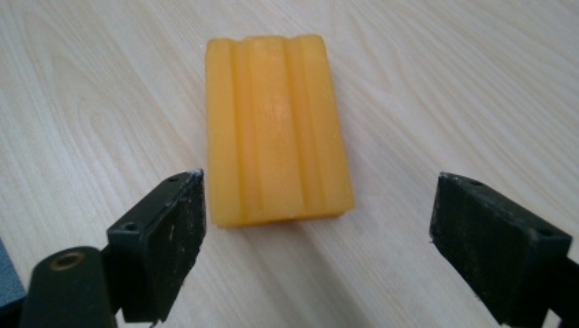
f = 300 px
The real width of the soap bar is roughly 0.068 m.
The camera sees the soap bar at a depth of 0.149 m.
